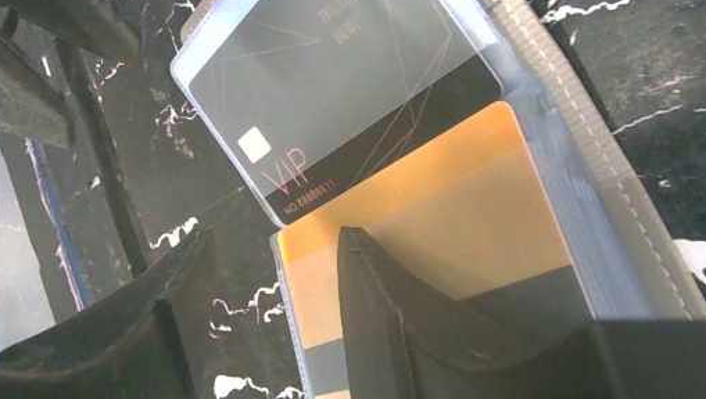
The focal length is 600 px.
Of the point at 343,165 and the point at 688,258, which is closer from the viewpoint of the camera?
the point at 688,258

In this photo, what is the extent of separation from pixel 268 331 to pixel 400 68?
12.0 cm

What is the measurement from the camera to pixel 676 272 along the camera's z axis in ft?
0.40

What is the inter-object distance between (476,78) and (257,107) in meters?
0.07

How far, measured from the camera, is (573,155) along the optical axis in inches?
4.93

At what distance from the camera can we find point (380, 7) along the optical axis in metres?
0.13

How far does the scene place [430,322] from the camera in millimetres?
86

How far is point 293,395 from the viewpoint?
0.22m

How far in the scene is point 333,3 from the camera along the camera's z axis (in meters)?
0.14

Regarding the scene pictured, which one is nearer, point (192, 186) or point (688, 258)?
point (688, 258)

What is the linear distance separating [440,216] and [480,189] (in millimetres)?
12

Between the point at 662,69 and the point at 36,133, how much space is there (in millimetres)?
126

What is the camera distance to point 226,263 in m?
0.23

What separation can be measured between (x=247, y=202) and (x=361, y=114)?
7.7cm

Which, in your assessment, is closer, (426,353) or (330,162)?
(426,353)

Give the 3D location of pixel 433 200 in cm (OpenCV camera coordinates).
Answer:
(1.7, 0.0, 13.6)

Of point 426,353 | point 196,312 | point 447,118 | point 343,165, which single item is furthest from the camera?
point 343,165

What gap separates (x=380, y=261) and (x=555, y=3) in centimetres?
6.4

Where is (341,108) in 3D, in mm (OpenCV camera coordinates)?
(-3, -23, 150)

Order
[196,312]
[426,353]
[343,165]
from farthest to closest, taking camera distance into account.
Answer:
[343,165]
[196,312]
[426,353]

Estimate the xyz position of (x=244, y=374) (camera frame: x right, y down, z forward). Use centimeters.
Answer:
(-4.2, 6.8, 23.5)

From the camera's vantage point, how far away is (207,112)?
18.5cm

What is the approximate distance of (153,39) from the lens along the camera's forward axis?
0.23m
